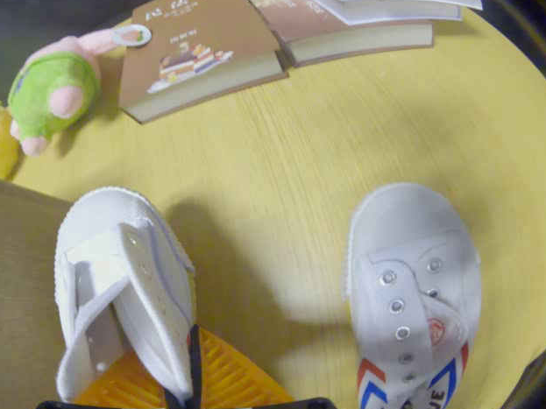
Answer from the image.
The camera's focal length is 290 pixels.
Camera distance of the table at pixel 303,159? Report lengths in millimetres.
Answer:
227 mm
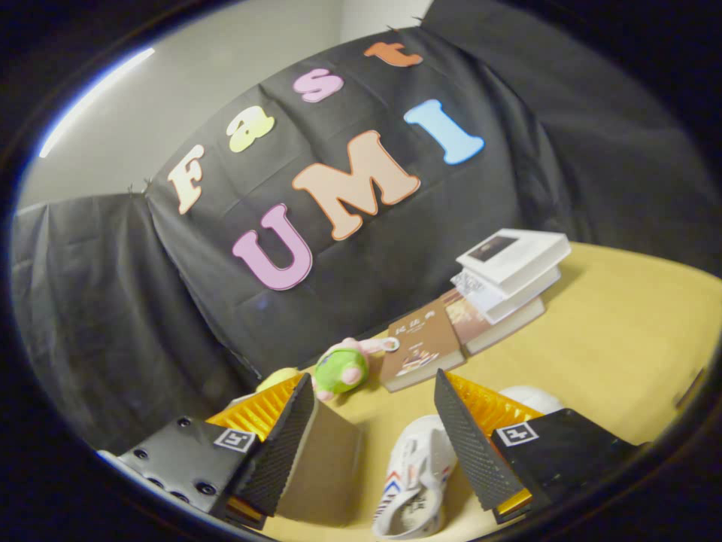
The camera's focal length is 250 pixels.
Camera distance of pixel 500,296? Report lengths in millimetres.
Answer:
387 mm
